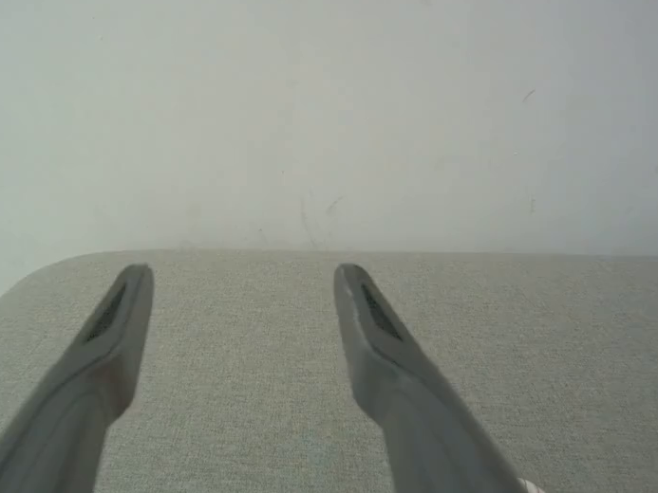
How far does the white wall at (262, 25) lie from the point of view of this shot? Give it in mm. Depth: 469 mm.
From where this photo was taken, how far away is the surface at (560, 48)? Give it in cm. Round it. About 48 cm.
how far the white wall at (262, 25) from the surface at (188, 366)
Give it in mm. It's about 352 mm.
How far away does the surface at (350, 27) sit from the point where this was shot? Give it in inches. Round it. Estimated at 19 in.
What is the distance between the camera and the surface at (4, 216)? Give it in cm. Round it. 61 cm from the camera.
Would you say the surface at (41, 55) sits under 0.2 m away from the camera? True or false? False.
